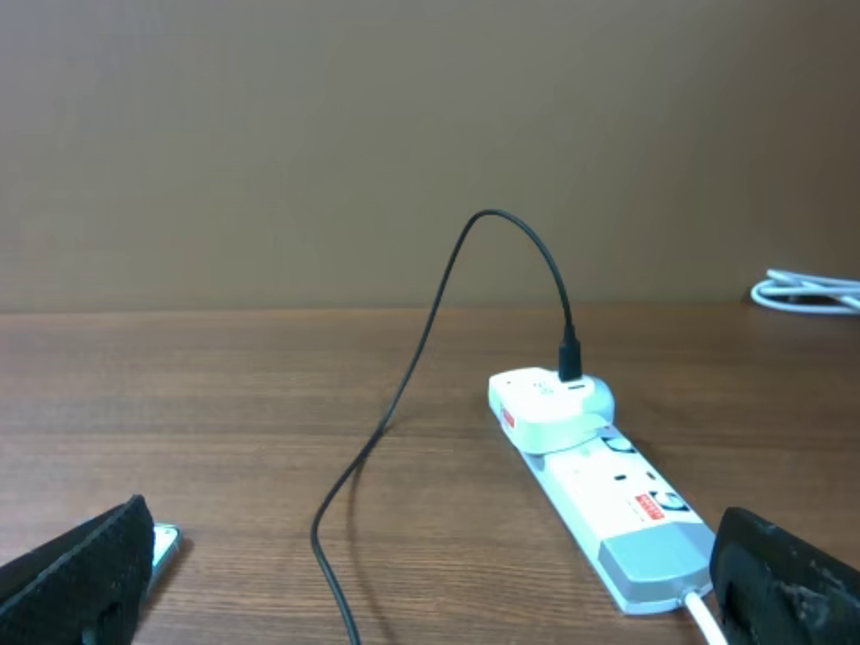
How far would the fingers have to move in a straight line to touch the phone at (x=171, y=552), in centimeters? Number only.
29.7
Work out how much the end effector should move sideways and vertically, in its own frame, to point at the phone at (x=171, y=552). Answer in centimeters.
left by 15.2, then down by 18.7
